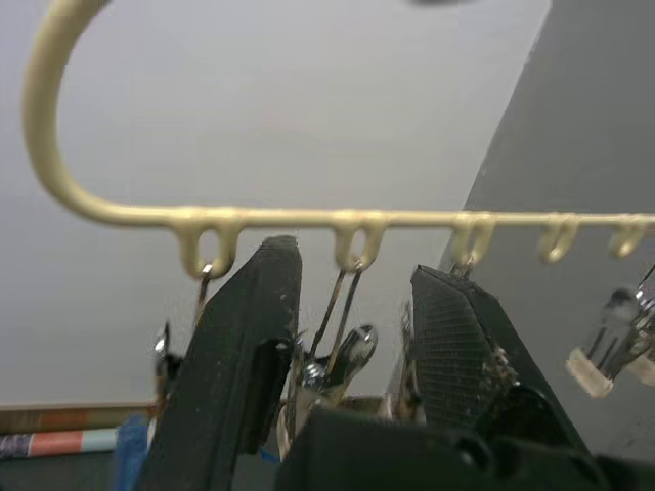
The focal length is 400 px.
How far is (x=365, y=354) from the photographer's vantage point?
16.1cm

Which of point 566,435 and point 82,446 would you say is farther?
point 82,446

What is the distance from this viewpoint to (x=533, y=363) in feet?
0.22

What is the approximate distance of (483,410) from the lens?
6.5 cm

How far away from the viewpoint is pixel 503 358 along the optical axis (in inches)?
2.59

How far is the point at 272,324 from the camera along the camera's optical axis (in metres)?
0.07

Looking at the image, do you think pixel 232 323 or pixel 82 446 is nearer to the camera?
pixel 232 323

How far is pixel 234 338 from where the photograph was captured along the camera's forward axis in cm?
6.3

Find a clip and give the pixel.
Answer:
(338,359)

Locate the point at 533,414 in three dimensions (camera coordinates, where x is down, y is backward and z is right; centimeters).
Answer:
(2.7, -6.2, 3.3)

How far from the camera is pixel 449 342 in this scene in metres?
0.08

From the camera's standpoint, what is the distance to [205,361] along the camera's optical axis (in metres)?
0.06

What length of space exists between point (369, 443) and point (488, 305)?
0.144 feet

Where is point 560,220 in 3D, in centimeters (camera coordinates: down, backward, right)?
(-1.1, -18.0, 10.7)

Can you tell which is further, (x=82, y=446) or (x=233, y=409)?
(x=82, y=446)

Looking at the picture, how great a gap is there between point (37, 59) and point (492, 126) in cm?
94.4

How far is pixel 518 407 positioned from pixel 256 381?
0.138ft
